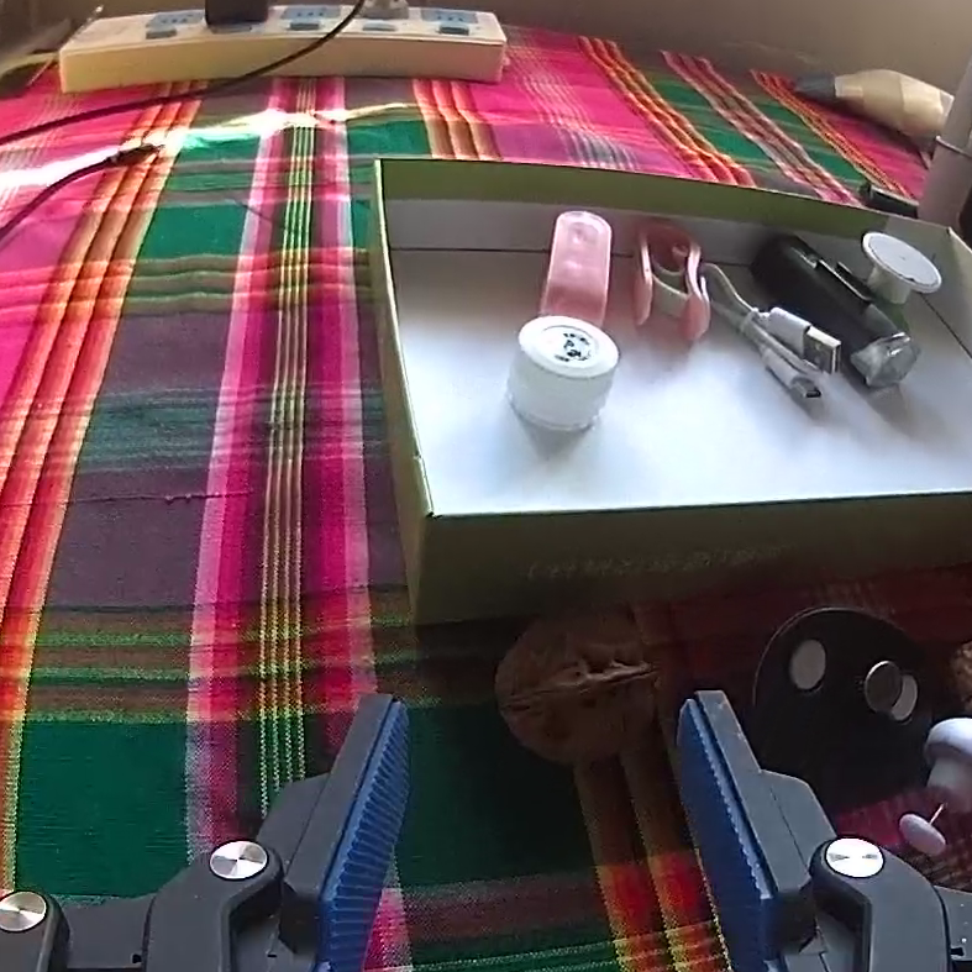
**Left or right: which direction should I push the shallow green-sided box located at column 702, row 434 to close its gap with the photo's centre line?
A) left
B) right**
A)

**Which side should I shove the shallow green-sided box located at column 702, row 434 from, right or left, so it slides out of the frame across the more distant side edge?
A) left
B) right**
B)

